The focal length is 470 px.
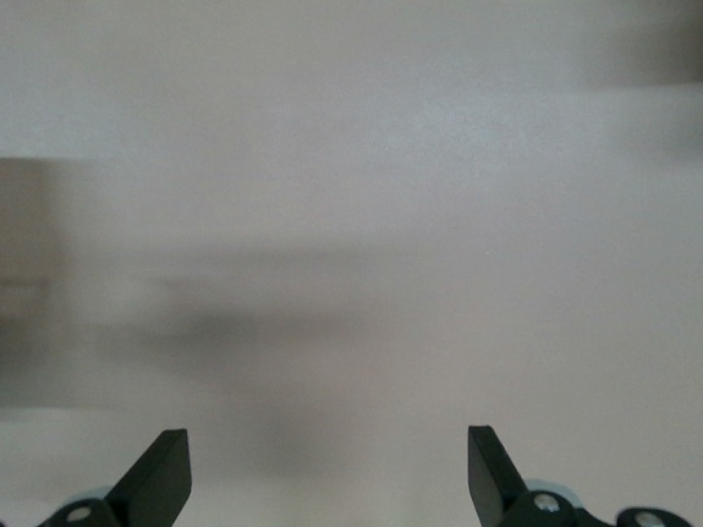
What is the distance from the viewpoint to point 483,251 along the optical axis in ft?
1.977

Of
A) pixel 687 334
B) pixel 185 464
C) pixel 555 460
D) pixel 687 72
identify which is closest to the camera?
pixel 185 464

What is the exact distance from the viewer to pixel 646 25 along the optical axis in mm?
541

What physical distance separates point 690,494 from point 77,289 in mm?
892

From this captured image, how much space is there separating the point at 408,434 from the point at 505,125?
16.89 inches

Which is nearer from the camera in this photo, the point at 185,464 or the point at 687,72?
the point at 185,464

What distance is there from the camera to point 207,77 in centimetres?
59.2

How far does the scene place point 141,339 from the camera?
2.166 feet

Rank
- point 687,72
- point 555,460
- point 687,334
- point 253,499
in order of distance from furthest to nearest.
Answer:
1. point 253,499
2. point 555,460
3. point 687,334
4. point 687,72

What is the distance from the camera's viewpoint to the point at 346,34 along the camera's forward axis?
22.47 inches

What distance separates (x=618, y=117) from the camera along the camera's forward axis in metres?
0.562

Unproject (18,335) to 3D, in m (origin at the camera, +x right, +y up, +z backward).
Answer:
(-0.471, -0.102, -0.674)

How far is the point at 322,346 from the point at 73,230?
0.369 m

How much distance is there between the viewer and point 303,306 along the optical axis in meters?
0.634

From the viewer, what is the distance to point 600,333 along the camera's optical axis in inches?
23.98

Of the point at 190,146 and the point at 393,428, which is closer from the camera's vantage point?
the point at 190,146

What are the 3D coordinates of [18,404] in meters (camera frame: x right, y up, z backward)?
(-0.485, -0.205, -0.693)

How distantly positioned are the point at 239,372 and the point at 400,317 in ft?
0.776

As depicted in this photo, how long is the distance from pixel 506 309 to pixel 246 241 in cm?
35.2

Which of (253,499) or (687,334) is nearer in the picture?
(687,334)

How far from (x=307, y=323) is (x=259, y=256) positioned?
110mm

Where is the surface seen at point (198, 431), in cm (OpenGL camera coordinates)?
(-21.9, -24.0, -67.8)

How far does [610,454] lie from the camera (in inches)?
25.08
